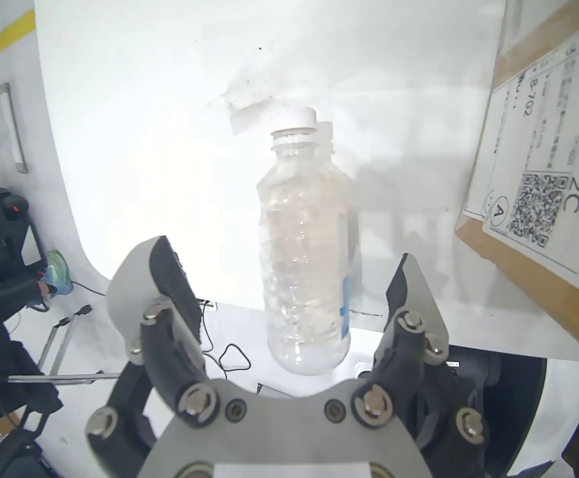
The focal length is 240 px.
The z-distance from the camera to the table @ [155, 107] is 20.3 centimeters.
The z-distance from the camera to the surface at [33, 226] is 127.6 centimeters.
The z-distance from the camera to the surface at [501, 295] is 17.0 centimeters.
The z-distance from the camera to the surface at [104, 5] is 18.8 centimeters.
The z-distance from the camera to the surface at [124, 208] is 25.0 centimeters.
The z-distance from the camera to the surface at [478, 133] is 14.6 centimeters.
